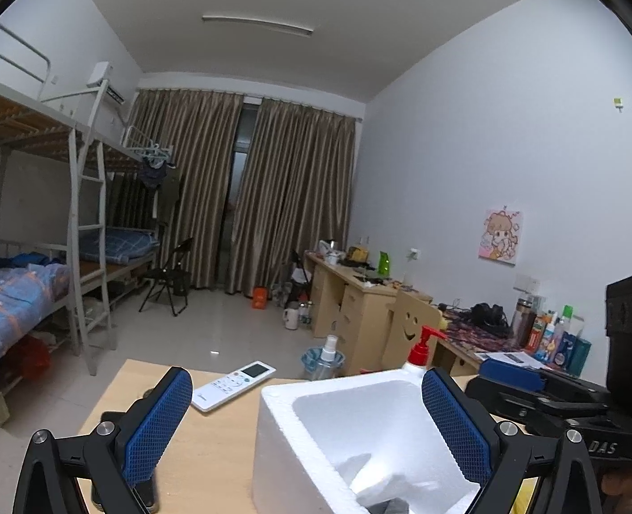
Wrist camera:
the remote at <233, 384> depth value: 0.41 m
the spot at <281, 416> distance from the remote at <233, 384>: 0.28 m
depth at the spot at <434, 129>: 2.08 m
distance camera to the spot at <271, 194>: 3.46 m
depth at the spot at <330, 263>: 2.71 m
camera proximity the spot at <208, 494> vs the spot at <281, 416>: the spot at <281, 416>
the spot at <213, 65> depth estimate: 2.90 m
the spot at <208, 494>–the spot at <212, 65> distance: 4.17 m
